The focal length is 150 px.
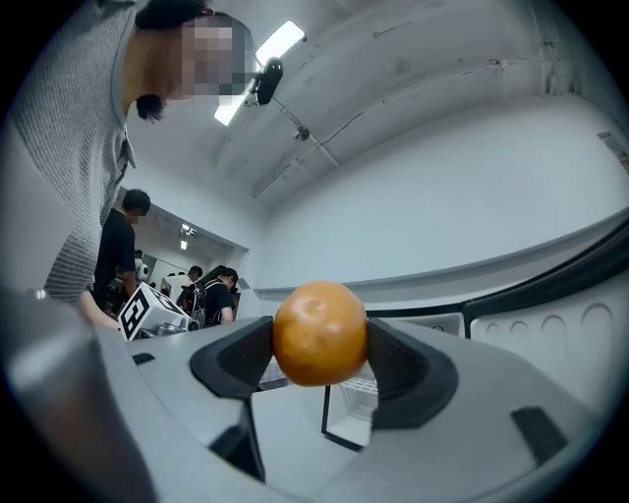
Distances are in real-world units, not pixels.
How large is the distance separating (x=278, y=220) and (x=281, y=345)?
2.694 meters

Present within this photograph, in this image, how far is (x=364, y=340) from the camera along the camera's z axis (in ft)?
0.266

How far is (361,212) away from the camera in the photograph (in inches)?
57.34

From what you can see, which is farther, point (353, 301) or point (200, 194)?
point (200, 194)

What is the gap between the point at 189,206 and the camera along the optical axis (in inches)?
70.84

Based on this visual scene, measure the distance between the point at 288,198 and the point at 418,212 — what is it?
2.283 m

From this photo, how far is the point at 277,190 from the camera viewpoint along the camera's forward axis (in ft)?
8.662

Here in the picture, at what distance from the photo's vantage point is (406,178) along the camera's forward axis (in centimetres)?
122.3

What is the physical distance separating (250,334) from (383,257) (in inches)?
47.82

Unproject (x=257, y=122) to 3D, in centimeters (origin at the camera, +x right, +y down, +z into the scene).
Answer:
(-81.2, -172.2, 160.4)

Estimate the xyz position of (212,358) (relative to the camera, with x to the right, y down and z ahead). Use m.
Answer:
(-0.037, 0.040, 0.039)

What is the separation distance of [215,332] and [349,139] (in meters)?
2.273

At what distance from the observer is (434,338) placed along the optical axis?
0.047 m

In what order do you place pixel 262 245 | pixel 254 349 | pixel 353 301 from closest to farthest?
1. pixel 254 349
2. pixel 353 301
3. pixel 262 245

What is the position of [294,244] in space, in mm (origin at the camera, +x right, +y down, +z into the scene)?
(-309, -42, 2009)

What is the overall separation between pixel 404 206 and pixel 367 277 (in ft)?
2.264

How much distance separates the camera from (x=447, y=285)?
85.7 cm

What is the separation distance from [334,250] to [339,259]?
0.435ft

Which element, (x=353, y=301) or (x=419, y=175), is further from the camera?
(x=419, y=175)

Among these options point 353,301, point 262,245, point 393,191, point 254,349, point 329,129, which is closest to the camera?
point 254,349

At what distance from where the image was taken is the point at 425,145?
1.176m

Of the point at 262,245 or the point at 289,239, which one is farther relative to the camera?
the point at 262,245

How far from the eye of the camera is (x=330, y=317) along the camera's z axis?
0.079 m
